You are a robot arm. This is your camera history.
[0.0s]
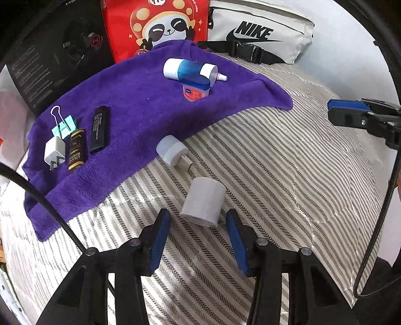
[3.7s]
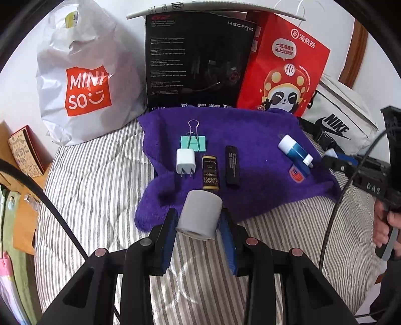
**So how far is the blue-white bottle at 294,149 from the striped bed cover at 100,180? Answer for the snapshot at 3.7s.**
352 mm.

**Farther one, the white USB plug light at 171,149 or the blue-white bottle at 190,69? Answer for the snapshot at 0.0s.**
The blue-white bottle.

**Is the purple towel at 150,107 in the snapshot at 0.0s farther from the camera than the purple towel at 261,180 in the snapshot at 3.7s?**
No.

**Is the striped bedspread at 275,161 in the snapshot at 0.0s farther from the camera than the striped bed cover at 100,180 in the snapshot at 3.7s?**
No.

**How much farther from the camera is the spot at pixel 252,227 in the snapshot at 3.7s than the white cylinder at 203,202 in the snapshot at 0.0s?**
89 mm.

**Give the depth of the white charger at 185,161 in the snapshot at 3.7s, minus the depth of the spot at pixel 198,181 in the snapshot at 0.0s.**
98 mm.

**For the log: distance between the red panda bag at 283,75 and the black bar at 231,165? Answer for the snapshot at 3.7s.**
260 mm.

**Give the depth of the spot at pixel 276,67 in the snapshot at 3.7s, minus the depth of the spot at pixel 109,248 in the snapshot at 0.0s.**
135 mm.

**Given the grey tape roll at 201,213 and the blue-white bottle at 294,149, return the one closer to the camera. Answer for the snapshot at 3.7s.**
The grey tape roll.

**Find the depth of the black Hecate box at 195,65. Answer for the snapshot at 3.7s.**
244 mm.

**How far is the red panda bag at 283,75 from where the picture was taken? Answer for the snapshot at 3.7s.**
260 mm.

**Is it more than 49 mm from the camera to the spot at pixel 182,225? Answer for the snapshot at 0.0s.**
Yes.

